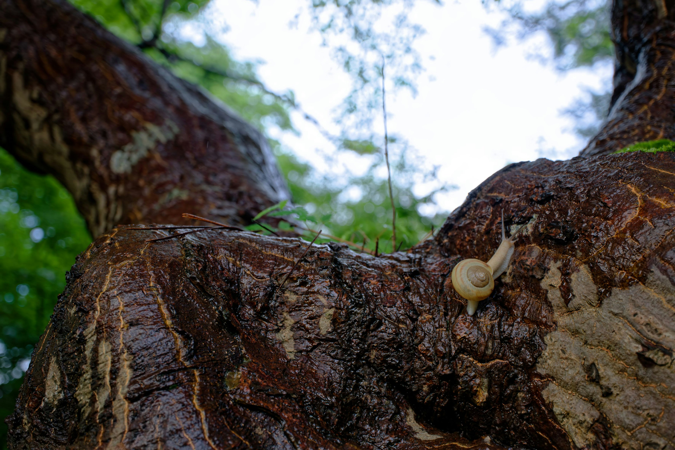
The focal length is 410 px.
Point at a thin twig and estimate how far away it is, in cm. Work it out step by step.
Position in the image: (387, 160)
Edge pixels: (382, 56), (394, 247)
Apparent size = sqrt((394 - 382)^2 + (247 - 56)^2) = 191 px
True size: about 10.5 cm
Distance from the camera = focal length * true size / apparent size = 410 * 10.5 / 191 = 22.5 cm
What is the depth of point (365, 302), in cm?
15.1
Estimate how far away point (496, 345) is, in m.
0.139
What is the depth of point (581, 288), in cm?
13.0
